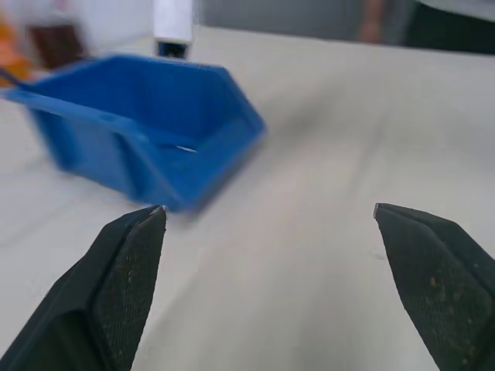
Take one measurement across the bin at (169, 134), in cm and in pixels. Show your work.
Real span ≈ 17.2 cm
Endpoints: (32, 115), (252, 146)
Span in the image = √((252 - 32)² + (146 - 115)²) = 222 px
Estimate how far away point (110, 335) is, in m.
0.062
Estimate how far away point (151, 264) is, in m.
0.086
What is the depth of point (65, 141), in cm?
24.0
